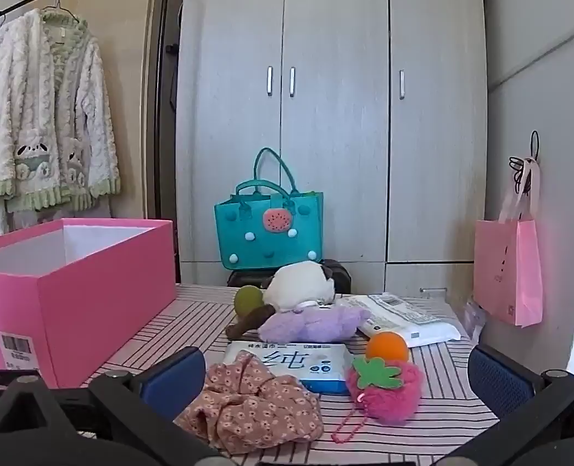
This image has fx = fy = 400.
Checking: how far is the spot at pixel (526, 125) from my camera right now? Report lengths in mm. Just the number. 1007
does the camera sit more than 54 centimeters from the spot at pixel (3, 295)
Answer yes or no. No.
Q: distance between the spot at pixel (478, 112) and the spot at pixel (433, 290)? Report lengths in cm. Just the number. 64.5
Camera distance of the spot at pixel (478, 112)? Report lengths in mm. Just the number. 1254
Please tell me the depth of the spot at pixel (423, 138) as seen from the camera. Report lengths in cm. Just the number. 128.0
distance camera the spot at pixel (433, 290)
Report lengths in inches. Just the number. 53.7
